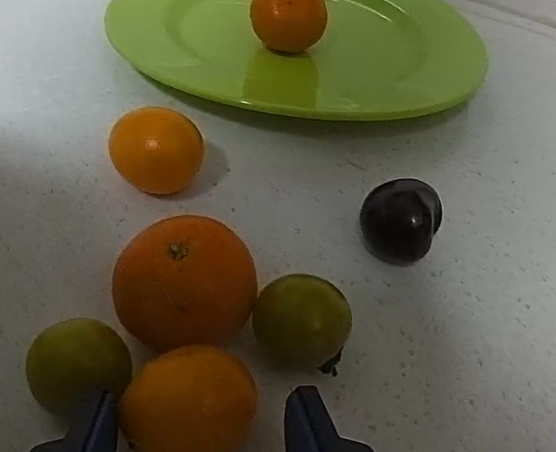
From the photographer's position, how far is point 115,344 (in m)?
0.125

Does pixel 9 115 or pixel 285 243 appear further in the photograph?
pixel 9 115

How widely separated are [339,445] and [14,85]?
0.241m

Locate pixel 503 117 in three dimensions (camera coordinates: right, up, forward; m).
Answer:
(0.125, 0.060, 0.255)

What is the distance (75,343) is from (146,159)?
0.075m

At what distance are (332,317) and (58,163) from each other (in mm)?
133

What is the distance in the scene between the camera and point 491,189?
0.213 metres

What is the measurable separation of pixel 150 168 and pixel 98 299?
0.163ft

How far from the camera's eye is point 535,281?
18.1cm

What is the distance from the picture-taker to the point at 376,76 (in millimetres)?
250

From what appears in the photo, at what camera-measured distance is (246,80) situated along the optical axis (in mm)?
230

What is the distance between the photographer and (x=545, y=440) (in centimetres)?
13.7

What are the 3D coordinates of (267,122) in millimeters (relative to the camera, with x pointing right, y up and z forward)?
(-4, 47, 225)

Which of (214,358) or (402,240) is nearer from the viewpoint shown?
(214,358)

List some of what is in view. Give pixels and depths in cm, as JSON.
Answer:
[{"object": "small orange", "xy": [186, 406], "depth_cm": 10.9}, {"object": "green plate", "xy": [193, 28], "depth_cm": 27.3}, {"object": "dark plum", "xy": [401, 219], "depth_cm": 16.4}]

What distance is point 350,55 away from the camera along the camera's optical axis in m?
0.266

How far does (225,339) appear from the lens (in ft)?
0.445

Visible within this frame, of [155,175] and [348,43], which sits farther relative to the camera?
[348,43]
